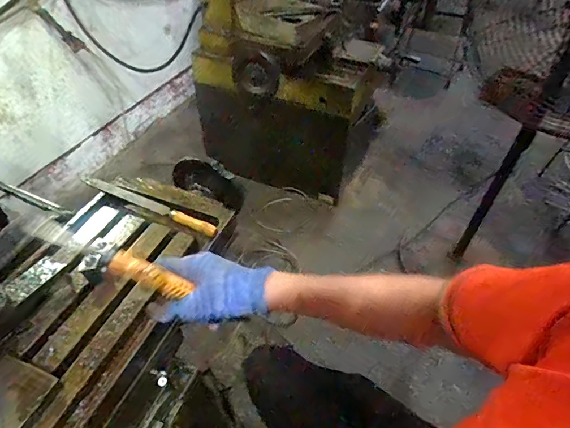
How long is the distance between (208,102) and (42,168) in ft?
2.796

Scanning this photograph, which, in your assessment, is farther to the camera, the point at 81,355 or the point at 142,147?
the point at 142,147

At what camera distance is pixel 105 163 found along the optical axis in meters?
2.105

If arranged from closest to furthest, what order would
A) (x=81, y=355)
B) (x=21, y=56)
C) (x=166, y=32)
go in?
(x=81, y=355), (x=21, y=56), (x=166, y=32)

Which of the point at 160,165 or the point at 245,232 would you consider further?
the point at 160,165

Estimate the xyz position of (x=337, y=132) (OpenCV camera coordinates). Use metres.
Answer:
(0.207, -0.318, 1.529)

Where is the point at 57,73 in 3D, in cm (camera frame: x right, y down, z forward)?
(-97.8, -60.1, 167.9)

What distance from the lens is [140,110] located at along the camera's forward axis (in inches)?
85.51

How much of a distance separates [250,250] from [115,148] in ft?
3.355

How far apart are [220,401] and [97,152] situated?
1722 millimetres

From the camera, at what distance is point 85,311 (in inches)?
20.75

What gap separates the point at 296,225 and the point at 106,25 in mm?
1278

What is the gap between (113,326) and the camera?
506 millimetres

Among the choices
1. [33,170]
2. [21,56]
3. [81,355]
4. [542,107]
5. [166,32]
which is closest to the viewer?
[81,355]

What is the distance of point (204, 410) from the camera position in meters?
0.683

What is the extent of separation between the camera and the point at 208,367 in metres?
0.705

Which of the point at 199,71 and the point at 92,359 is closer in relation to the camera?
the point at 92,359

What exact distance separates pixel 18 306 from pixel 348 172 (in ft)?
4.763

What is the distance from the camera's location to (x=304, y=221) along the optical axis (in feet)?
6.061

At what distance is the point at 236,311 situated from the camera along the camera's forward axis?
1.336 ft

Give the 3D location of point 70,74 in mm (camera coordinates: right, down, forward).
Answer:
(-963, -626, 1754)

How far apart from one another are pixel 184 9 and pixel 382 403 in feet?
7.631

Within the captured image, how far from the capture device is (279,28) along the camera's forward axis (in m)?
1.175
